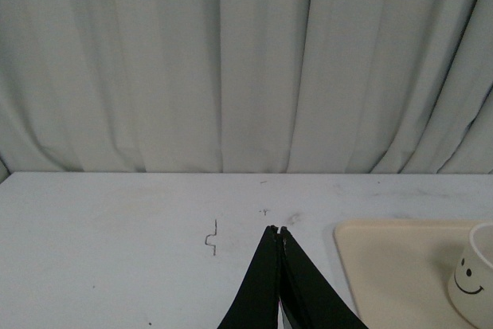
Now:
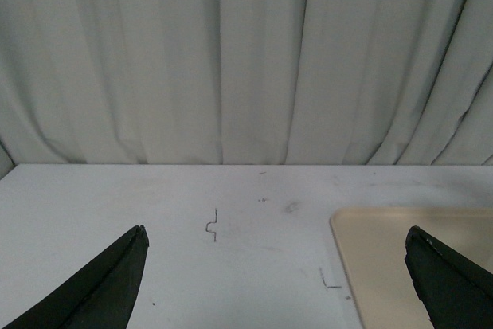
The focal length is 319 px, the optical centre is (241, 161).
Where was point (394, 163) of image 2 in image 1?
[399, 172]
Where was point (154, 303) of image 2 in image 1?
[150, 323]
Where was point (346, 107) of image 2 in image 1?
[350, 114]
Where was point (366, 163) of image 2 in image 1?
[370, 172]
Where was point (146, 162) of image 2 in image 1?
[145, 170]
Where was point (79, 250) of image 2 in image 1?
[73, 264]
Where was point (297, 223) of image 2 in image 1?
[299, 235]
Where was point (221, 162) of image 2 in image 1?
[221, 170]
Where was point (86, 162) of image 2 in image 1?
[82, 170]
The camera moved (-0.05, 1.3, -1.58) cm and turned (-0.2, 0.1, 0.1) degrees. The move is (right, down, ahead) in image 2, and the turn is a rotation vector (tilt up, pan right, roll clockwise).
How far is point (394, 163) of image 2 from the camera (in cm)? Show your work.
Same point in image 1: (399, 172)
Lens distortion: small
Corrected for the turn = (399, 172) rotated by (0.2, -0.1, -0.1) degrees = (398, 171)
Disparity in y = 171 − 163 = 8 px, too small to triangulate
Depth by eye ≈ 61.6 cm
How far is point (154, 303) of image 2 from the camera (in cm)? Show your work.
Same point in image 1: (150, 323)
Lens distortion: small
Corrected for the turn = (150, 323) rotated by (0.2, -0.1, -0.1) degrees = (150, 322)
Disparity in y = 322 − 303 = 19 px
Pixels from centre = 322 − 161 = 161 px
Depth = (focal length × move down − pixels from centre × move ahead) / disparity = (319 × 1.3 − 161 × (-1.58)) / 19 = (414.7 − (-254.38)) / 19 = 669.08 / 19 = 35.2 cm
